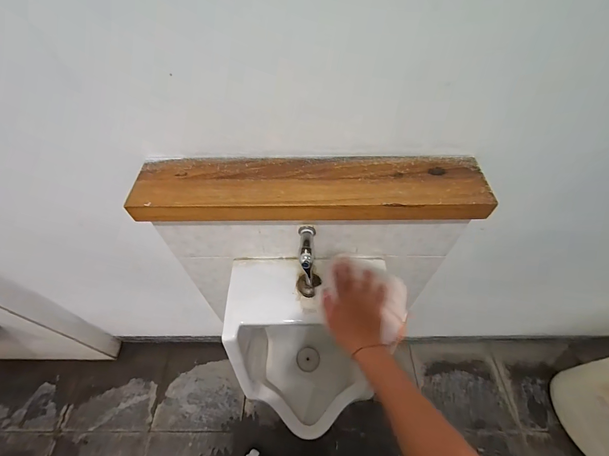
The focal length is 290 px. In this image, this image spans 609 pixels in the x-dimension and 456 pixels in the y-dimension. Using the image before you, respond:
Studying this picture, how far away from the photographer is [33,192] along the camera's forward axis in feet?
2.94

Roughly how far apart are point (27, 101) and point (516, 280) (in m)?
1.70

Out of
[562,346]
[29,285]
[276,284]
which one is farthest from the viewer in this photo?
[562,346]

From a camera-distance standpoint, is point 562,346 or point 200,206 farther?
point 562,346

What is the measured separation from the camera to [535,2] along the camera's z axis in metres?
1.11

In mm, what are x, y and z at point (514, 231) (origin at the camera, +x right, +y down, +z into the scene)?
(786, 14, 1083)

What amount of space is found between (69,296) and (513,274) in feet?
5.73

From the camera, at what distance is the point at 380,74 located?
652 mm

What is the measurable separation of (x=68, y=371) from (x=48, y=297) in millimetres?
565

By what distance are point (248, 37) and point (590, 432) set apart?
5.742 feet

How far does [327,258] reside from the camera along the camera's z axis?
61.4 cm

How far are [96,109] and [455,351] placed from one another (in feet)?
6.09

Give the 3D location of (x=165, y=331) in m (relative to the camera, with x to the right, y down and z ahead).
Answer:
(-0.688, 0.512, 1.433)

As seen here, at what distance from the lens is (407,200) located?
0.46 meters

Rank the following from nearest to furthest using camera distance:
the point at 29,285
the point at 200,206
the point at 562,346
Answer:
the point at 200,206, the point at 29,285, the point at 562,346

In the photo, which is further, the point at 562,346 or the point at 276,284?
the point at 562,346

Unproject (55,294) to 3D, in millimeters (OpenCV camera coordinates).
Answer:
(-951, 254, 1102)

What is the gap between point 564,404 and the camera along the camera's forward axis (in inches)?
47.10

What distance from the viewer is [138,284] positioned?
1.35 m

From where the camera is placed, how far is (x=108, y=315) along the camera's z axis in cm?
130.8

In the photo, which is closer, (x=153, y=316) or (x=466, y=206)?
(x=466, y=206)

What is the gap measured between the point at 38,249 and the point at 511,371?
6.551 ft

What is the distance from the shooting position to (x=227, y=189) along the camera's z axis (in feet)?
1.57
